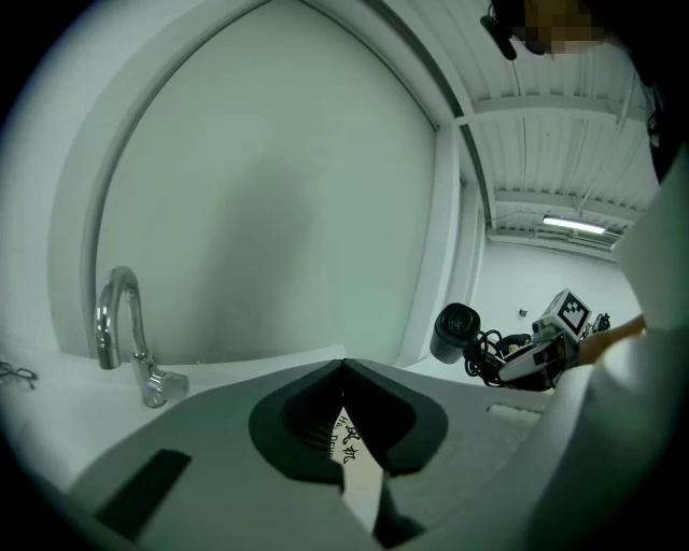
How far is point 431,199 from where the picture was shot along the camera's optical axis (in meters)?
1.148

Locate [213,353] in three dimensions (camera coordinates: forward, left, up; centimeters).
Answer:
(37.8, 38.2, -22.6)

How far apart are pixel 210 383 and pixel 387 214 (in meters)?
0.926

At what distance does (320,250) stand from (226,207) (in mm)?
325

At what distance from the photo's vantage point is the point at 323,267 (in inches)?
23.44

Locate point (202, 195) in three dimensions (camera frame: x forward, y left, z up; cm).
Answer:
(31.2, 35.9, 20.9)

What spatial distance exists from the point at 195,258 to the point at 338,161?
58.3 centimetres

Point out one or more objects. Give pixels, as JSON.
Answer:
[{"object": "bag", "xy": [354, 464]}]

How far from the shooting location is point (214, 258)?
1.187 ft

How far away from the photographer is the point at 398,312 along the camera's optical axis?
105.2 centimetres

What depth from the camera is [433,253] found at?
3.664 ft

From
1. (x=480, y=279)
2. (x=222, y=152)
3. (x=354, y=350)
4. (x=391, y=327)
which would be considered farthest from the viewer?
(x=480, y=279)

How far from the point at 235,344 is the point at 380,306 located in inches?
28.04

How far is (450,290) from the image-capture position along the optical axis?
1.821m

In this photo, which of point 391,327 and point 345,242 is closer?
point 345,242

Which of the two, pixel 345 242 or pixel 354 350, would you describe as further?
pixel 354 350

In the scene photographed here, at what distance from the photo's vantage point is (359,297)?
0.755m

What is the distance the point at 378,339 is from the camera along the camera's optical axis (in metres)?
0.939
